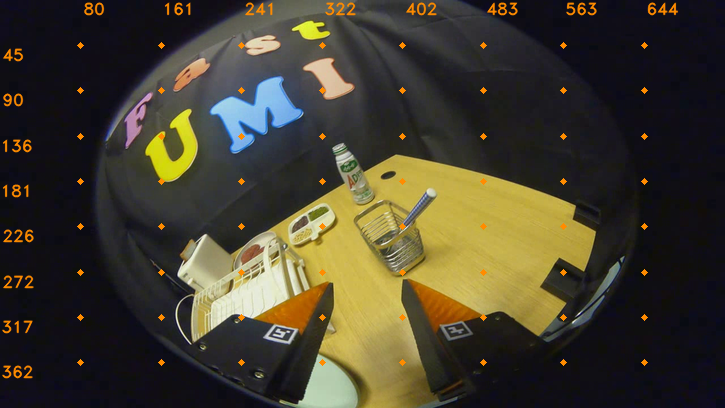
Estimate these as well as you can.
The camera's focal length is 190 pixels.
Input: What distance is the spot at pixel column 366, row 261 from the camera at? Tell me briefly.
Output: I'd say 34.4 cm.
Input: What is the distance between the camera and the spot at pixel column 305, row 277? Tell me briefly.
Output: I'd estimate 35.1 cm.
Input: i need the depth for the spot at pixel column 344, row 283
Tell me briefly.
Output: 31.5 cm or so.
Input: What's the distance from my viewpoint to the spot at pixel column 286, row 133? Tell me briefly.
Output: It's roughly 68.9 cm from the lens.
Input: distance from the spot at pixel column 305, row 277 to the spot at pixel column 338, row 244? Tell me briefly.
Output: About 12.0 cm.
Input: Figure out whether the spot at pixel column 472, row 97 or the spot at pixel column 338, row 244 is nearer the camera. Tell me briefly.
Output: The closer one is the spot at pixel column 338, row 244.
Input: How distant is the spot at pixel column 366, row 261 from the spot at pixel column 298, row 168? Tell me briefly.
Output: Looks like 61.4 cm.
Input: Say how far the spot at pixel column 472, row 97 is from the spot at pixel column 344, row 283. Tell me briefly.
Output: Somewhere around 87.8 cm.
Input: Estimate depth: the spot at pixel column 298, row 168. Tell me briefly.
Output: It's 76.6 cm away.
